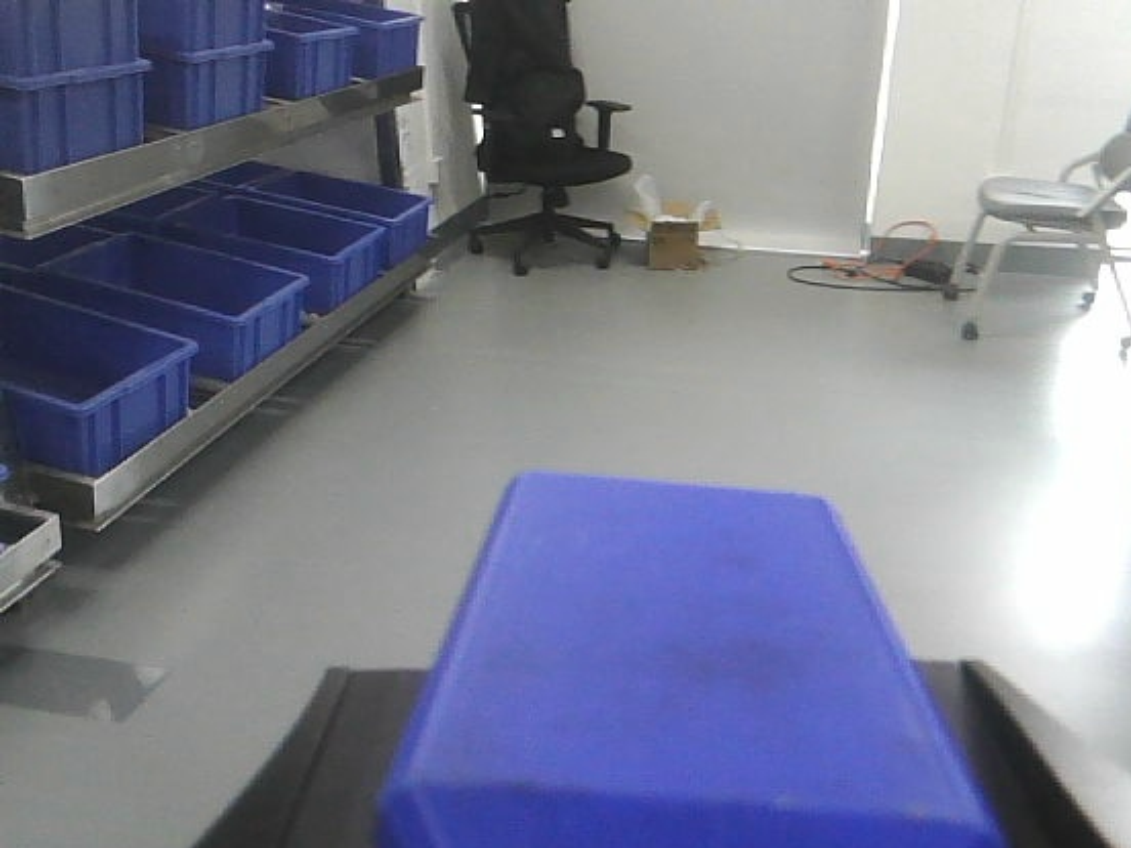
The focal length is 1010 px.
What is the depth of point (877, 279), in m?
3.798
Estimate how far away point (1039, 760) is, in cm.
8.9
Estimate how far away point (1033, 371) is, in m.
3.004
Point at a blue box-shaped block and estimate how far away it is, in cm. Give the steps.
Location: (677, 736)
Opposite edges: (408, 729), (945, 729)
Apparent size = 945 − 408 = 537 px
True size ≈ 4.2 cm
Distance = focal length × true size ÷ apparent size = 1010 × 4.2 ÷ 537 = 7.9 cm
